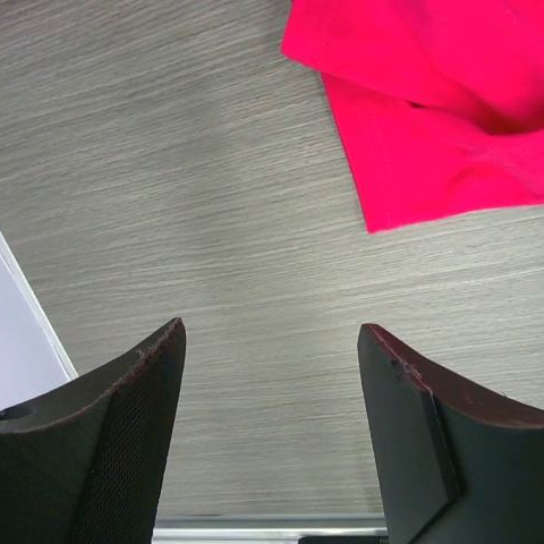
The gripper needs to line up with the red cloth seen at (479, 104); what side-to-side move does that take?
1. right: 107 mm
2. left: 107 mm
1
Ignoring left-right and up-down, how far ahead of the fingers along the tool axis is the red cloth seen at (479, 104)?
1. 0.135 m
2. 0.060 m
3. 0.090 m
1
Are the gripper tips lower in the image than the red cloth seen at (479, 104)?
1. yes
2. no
1
